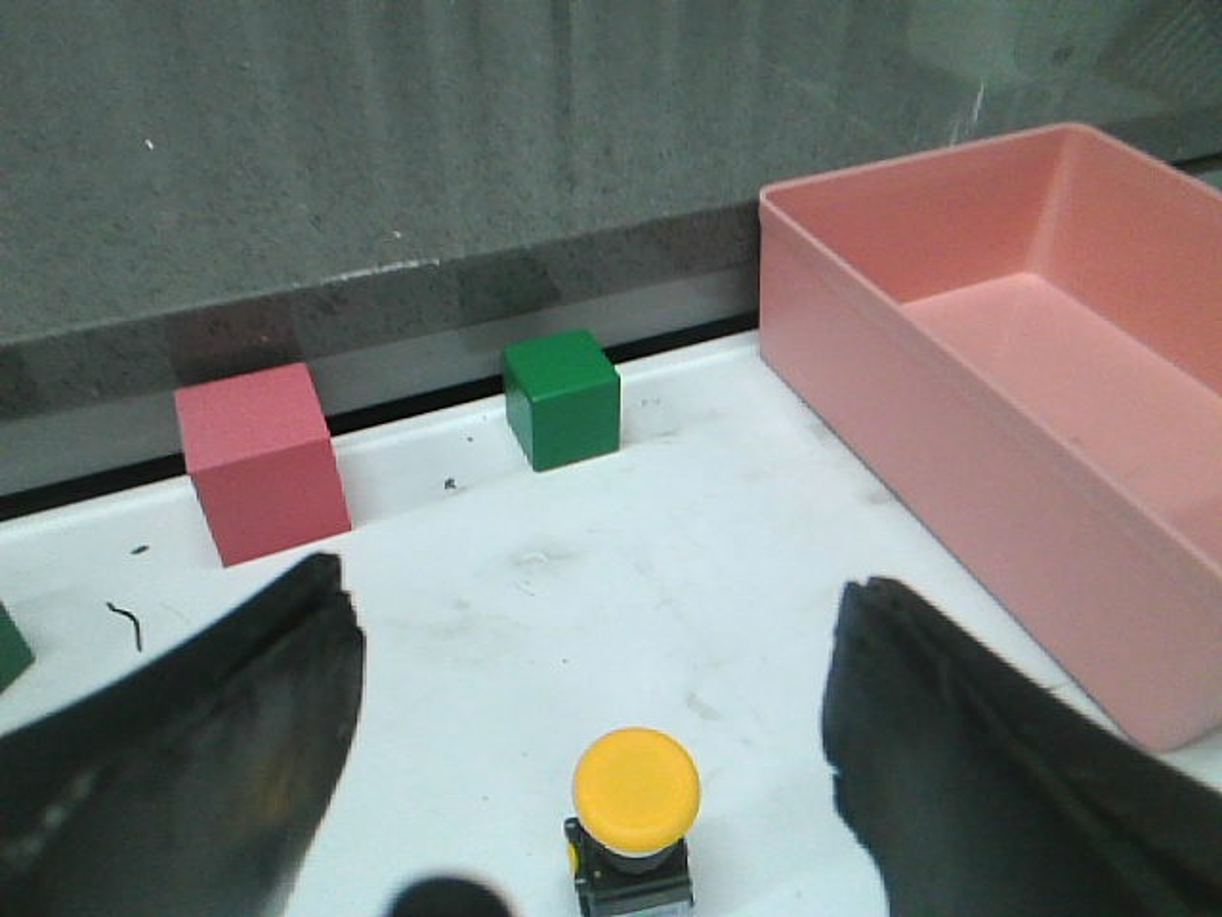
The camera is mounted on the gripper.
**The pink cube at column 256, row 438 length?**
Best guess, 8.3 centimetres.

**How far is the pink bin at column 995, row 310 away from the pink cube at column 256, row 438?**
It comes to 45.3 centimetres.

